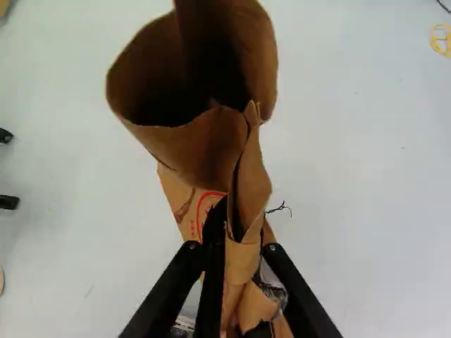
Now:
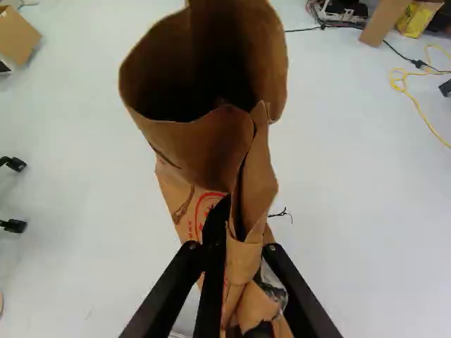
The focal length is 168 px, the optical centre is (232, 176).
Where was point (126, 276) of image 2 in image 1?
[124, 256]
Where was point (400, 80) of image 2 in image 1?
[443, 40]
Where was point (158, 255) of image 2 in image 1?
[157, 236]
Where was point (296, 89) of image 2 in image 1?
[319, 44]
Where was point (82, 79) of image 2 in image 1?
[66, 34]
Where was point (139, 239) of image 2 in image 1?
[136, 218]
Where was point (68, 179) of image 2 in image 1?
[57, 152]
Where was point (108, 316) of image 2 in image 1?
[109, 295]
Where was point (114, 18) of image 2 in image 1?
out of view
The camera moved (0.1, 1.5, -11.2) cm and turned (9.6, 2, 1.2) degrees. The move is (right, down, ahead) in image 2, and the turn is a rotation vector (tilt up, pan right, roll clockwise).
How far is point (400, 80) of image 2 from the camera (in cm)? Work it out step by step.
In image 1: (443, 40)
Lens distortion: too large to triangulate
Depth ≈ 131.7 cm
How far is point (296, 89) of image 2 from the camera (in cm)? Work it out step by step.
In image 1: (319, 44)
Lens distortion: small
Without the rotation = (319, 44) rotated by (-9.6, -2, -1.2) degrees = (301, 85)
Disparity in x = 301 - 296 = 5 px, too small to triangulate
Depth ≈ 123.8 cm
